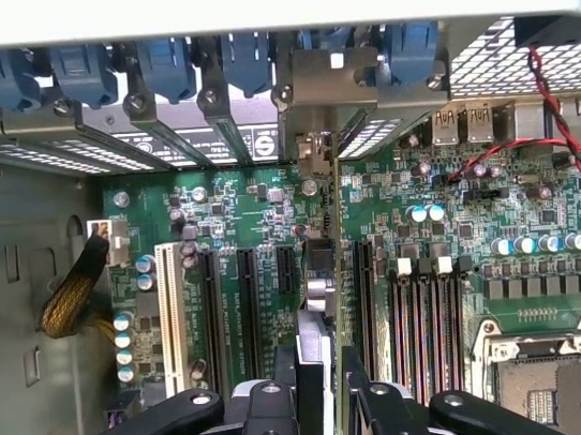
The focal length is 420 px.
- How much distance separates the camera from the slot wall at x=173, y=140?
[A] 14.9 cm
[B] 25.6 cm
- A
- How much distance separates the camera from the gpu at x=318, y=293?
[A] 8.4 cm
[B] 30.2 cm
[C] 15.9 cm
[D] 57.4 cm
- C
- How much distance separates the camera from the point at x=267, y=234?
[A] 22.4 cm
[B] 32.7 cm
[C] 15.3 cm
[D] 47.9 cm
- A
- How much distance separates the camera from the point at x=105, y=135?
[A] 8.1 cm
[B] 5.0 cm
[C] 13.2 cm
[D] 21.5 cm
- C
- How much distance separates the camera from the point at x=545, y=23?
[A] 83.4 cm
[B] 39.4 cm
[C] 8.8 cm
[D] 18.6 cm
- C
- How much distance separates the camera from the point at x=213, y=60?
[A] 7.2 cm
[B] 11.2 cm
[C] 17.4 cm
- B
